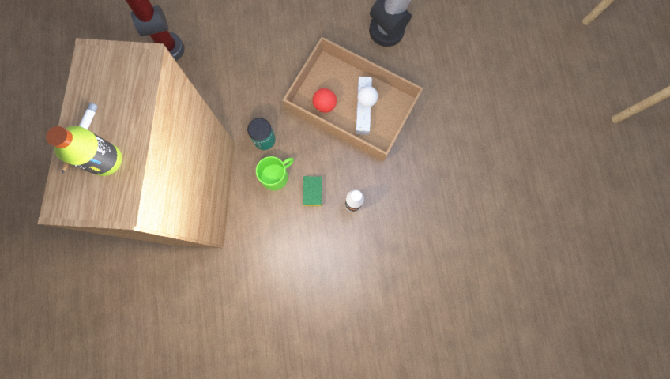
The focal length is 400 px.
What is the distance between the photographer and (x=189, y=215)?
935 mm

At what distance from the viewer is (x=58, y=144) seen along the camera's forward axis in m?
0.576

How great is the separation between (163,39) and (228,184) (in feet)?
1.694

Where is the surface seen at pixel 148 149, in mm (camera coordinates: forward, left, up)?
(709, 332, 71)

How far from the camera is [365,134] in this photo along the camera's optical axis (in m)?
1.341

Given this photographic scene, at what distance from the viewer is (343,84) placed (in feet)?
4.518

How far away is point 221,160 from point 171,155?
36.5cm

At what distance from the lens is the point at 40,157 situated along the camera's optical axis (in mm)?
1307

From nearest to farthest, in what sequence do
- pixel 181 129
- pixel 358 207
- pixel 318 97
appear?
pixel 181 129, pixel 358 207, pixel 318 97

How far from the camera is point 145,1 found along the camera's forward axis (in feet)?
3.768

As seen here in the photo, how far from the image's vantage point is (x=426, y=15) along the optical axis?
144.0 centimetres

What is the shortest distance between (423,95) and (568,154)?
527 millimetres

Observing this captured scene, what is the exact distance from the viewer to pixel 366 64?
1331 mm

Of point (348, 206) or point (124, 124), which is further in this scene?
point (348, 206)

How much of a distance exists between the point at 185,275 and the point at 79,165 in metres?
0.692

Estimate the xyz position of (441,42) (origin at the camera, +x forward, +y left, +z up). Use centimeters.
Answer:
(142.0, -37.9, 52.5)

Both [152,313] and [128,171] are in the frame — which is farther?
[152,313]

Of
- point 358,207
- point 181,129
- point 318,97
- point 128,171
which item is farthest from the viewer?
point 318,97

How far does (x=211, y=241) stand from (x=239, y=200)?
0.674ft

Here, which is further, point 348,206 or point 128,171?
point 348,206

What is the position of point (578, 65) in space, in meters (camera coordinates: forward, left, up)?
(1.413, -0.864, 0.438)

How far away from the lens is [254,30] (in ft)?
4.639

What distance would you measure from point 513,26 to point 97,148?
4.605ft
